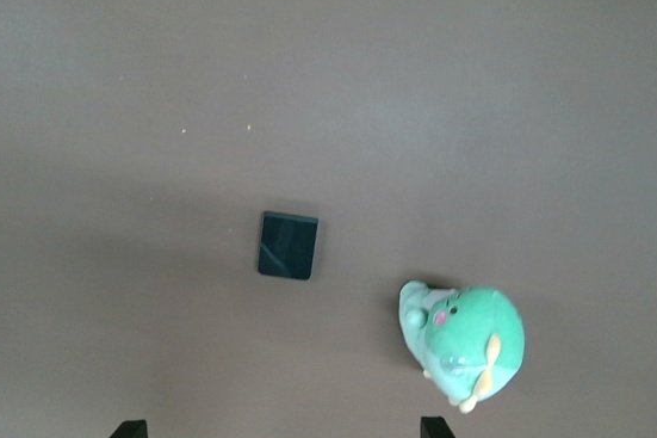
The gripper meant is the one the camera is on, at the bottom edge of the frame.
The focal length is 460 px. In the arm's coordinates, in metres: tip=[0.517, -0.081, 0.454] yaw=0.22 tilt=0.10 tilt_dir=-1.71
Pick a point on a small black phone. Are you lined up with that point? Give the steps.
Small black phone: pixel (286, 245)
Spot straight below the gripper: (315, 233)
Offset right in the image ~ -0.037 m
Offset up in the image ~ -0.015 m
Image right, in the arm's axes = (cos(yaw), sin(yaw)) = (cos(0.22), sin(0.22)) = (0.976, 0.218)
Image up, in the arm's axes = (-sin(yaw), cos(yaw)) = (-0.218, 0.976)
Move = offset right * image right + offset up * image up = -0.037 * (0.976, 0.218) + (-0.015) * (-0.218, 0.976) = (-0.033, -0.023) m
Target = tip + move = (0.517, -0.081) + (-0.033, -0.023) = (0.484, -0.104) m
Length of the move = sqrt((-0.033)**2 + (-0.023)**2) = 0.040 m
Lined up (within 0.02 m)? 0.040 >= 0.02, so no
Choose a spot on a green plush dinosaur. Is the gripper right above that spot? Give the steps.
Green plush dinosaur: pixel (462, 344)
Spot straight below the gripper: (315, 233)
Offset right in the image ~ 0.150 m
Offset up in the image ~ -0.089 m
Image right, in the arm's axes = (cos(yaw), sin(yaw)) = (cos(0.22), sin(0.22)) = (0.976, 0.218)
Image up, in the arm's axes = (-sin(yaw), cos(yaw)) = (-0.218, 0.976)
Move = offset right * image right + offset up * image up = 0.150 * (0.976, 0.218) + (-0.089) * (-0.218, 0.976) = (0.166, -0.054) m
Target = tip + move = (0.517, -0.081) + (0.166, -0.054) = (0.683, -0.135) m
Length of the move = sqrt(0.166**2 + (-0.054)**2) = 0.175 m
Lined up (within 0.02 m)? 0.175 >= 0.02, so no
